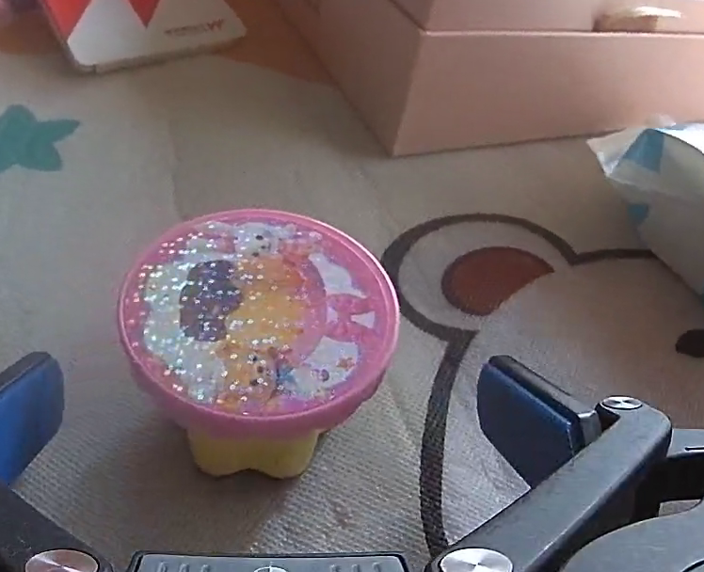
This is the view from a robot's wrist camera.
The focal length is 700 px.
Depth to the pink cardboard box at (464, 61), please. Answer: around 23.4cm
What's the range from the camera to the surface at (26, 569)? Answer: around 6.2cm
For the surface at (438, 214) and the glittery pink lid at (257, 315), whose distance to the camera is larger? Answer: the surface at (438, 214)
